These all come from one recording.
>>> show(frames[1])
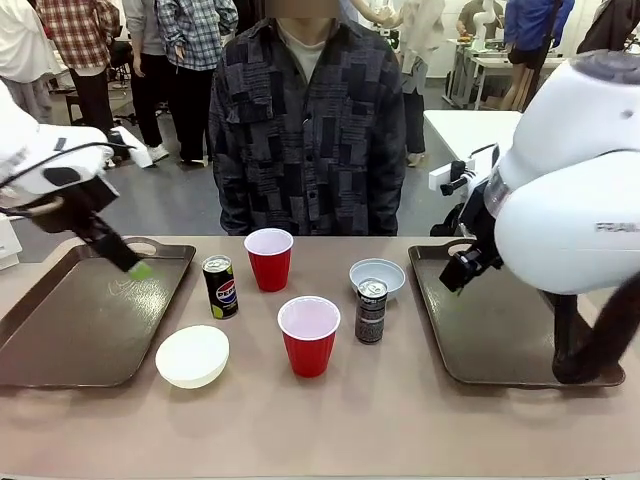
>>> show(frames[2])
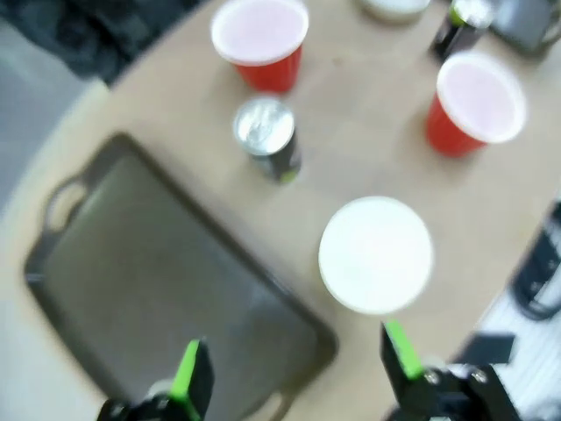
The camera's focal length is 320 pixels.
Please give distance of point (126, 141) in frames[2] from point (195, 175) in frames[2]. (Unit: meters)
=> ~0.11 m.
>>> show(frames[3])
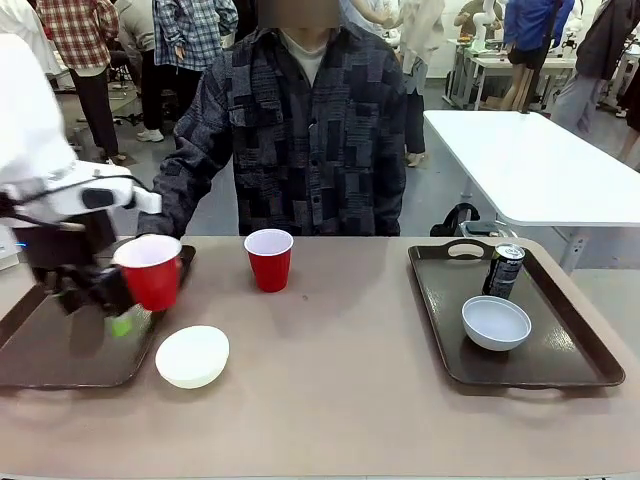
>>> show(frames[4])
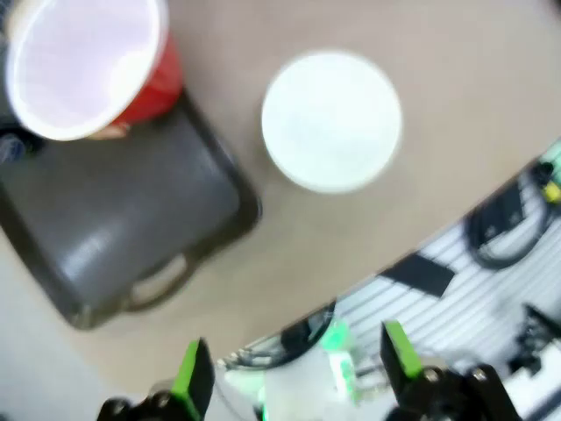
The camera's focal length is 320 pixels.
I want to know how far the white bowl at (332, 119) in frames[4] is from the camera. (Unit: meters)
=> ~0.24 m.
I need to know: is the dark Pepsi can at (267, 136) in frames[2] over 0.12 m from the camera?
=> Yes.
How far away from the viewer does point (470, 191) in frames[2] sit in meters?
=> ~0.34 m.
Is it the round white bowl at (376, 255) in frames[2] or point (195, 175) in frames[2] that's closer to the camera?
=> The round white bowl at (376, 255) in frames[2].
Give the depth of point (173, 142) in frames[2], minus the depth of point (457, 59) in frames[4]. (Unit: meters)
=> 0.11 m.
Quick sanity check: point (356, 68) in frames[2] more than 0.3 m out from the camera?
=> Yes.
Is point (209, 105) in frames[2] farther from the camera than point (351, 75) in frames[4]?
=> Yes.
